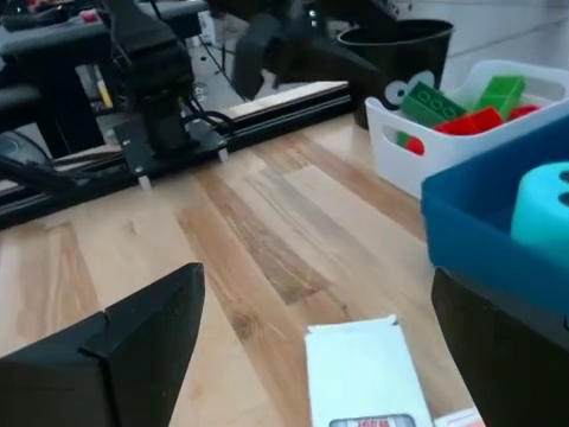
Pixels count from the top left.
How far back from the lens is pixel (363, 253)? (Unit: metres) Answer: Roughly 0.331 metres.
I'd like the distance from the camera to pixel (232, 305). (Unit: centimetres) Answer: Looks like 30.2 centimetres.
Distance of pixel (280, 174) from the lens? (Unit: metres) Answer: Roughly 0.466 metres from the viewpoint.
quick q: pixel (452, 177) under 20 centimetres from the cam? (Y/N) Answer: N
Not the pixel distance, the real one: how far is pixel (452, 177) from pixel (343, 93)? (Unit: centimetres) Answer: Just about 36.7 centimetres.
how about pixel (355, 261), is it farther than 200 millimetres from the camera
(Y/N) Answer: Y
